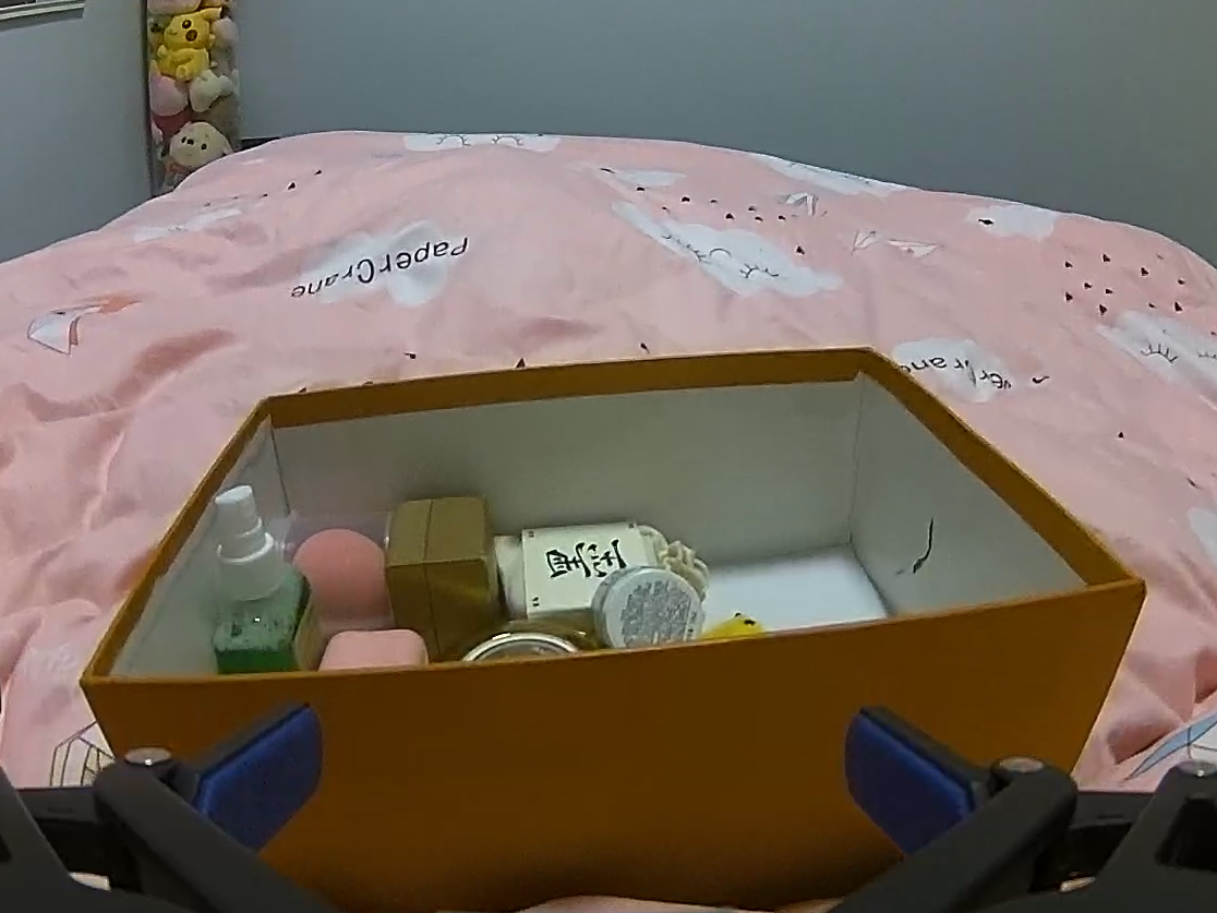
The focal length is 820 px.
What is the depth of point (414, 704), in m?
0.183
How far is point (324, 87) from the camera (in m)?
1.966
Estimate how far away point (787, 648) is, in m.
0.186
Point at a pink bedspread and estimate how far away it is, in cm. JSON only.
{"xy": [53, 459], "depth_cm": 40.8}
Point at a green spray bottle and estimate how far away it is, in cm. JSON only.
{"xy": [256, 601], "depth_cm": 27.0}
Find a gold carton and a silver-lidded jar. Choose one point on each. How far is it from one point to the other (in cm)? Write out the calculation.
Gold carton: pixel (443, 568), depth ≈ 33.2 cm
Silver-lidded jar: pixel (650, 610), depth ≈ 31.3 cm
Gap in the image plane ≈ 8.5 cm
Depth gap = 33.2 - 31.3 = 1.9 cm
Total distance = sqrt(gap in the image plane^2 + depth gap^2) = sqrt(8.5^2 + 1.9^2) = 8.7 cm
